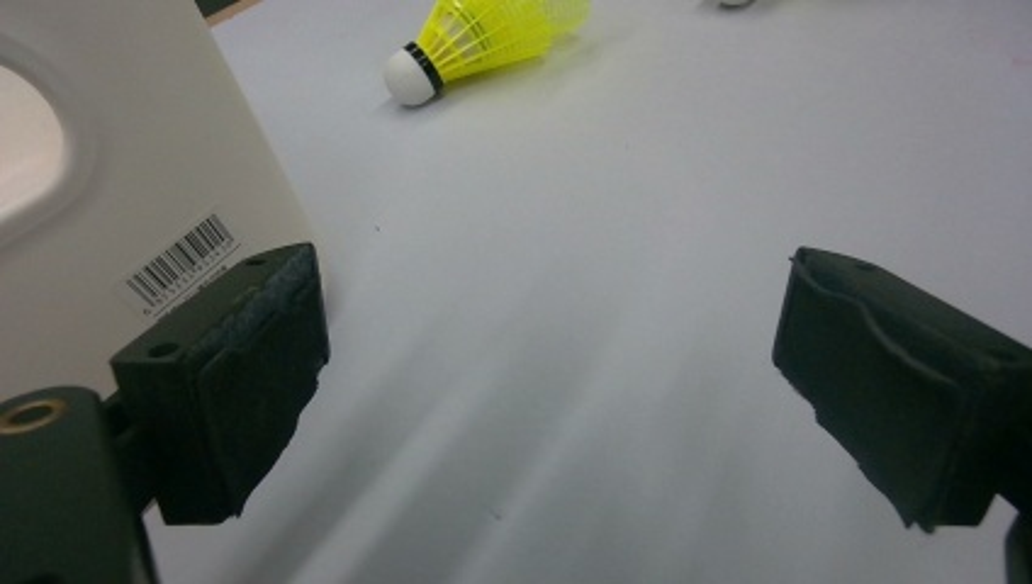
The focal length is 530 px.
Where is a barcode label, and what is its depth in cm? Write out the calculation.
Location: (191, 261)
Edges: (134, 305), (229, 234)
Size in pixels = sqrt((229 - 134)^2 + (305 - 234)^2) = 119 px
Actual size: about 2.6 cm
Depth = focal length * actual size / size in pixels = 530 * 2.6 / 119 = 11.6 cm
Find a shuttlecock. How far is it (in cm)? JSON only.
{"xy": [483, 35], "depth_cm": 26.0}
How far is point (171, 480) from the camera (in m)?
0.07
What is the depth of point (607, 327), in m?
0.17
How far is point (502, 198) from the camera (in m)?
0.21
